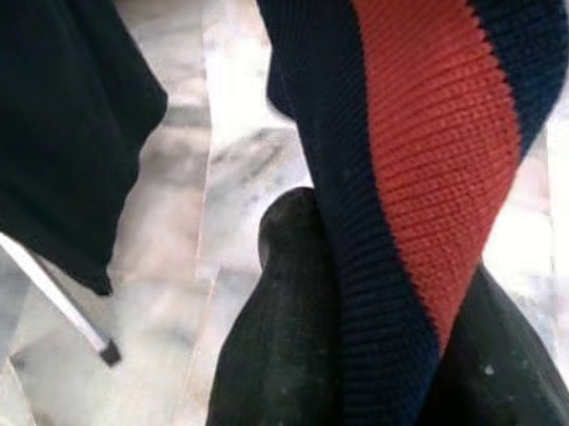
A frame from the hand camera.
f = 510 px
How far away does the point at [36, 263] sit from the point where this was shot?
about 68.9 cm
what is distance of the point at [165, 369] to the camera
about 76.8 cm
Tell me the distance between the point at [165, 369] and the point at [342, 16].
about 77.5 cm
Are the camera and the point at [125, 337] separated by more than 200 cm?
no
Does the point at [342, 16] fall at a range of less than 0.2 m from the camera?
yes
